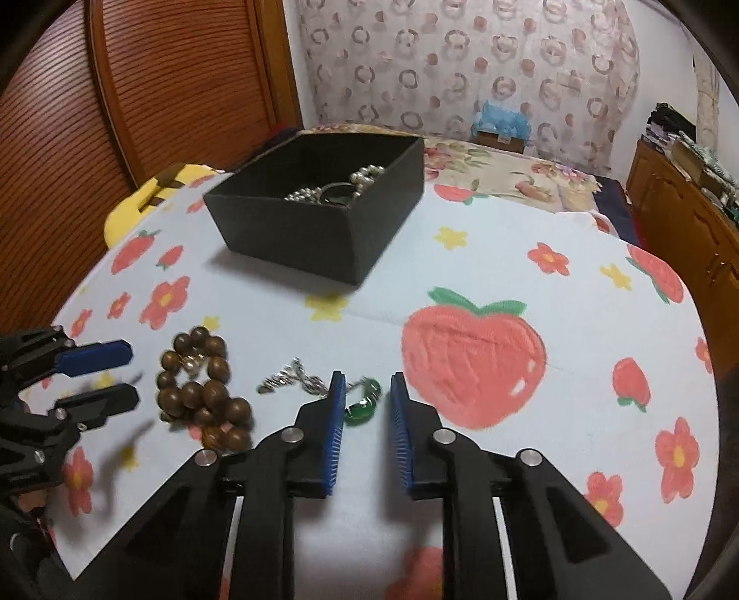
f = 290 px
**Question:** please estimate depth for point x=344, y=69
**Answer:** 150.6 centimeters.

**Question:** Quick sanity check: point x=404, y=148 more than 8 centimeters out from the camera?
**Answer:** yes

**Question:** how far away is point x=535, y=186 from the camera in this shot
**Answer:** Close to 81.9 centimeters.

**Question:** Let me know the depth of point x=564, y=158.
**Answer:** The camera is 136.5 centimeters from point x=564, y=158.

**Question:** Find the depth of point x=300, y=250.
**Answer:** Depth: 17.3 centimeters.

